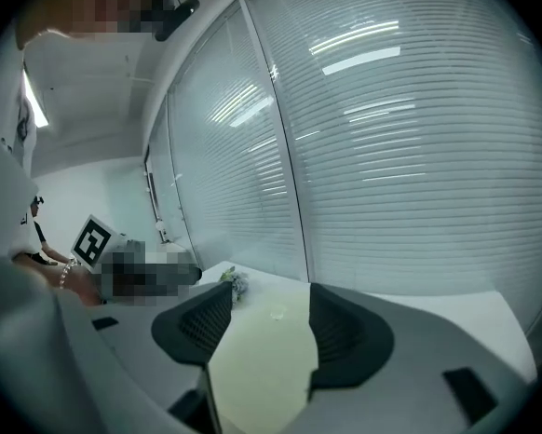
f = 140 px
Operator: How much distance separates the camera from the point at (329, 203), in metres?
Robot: 0.400 m
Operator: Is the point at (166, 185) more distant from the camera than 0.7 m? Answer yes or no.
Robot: Yes
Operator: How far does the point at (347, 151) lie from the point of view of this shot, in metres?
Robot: 0.328 m
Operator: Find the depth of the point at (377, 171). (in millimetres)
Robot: 298 mm
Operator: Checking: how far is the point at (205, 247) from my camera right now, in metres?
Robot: 0.966 m
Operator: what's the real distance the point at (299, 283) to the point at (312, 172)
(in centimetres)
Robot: 38.5 cm
